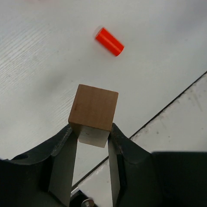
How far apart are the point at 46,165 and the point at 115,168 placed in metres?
0.035

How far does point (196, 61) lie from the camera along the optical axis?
37.9 centimetres

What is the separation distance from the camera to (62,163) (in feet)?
0.295

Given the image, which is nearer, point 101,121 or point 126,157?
point 126,157

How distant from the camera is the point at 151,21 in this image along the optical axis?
0.325m

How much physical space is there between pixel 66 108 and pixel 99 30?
151mm

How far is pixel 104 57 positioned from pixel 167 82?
15.1 cm

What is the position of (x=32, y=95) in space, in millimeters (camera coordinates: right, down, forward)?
(-121, -14, 285)

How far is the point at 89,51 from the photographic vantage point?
0.300 metres

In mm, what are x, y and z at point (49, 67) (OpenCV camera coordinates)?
(-91, -61, 285)

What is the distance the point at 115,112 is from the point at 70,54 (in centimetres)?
14.1

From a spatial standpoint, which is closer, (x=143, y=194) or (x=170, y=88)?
(x=143, y=194)

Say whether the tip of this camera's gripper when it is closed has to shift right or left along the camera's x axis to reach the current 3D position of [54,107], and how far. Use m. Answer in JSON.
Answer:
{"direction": "left", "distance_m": 0.080}

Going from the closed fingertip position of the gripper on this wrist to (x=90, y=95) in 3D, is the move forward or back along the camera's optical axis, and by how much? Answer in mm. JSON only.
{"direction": "back", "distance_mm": 47}

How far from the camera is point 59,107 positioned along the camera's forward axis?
0.304 metres

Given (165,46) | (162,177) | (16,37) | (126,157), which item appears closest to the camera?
(162,177)

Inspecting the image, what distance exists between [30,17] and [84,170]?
0.296 meters

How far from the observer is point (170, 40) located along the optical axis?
1.138 ft

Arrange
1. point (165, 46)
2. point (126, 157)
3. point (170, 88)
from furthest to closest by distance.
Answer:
point (170, 88) → point (165, 46) → point (126, 157)

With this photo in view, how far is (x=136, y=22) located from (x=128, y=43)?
4.1 cm

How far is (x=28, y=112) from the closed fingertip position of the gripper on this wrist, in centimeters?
18.5

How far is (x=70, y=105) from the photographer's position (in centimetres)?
31.0

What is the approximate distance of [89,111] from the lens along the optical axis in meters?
0.100

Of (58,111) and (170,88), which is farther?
(170,88)

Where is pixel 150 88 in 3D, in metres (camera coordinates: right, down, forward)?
(0.098, -0.032, 0.355)

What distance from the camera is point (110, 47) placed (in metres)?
0.292

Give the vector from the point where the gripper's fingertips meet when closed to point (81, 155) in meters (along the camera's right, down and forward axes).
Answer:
(-0.036, 0.087, 0.190)
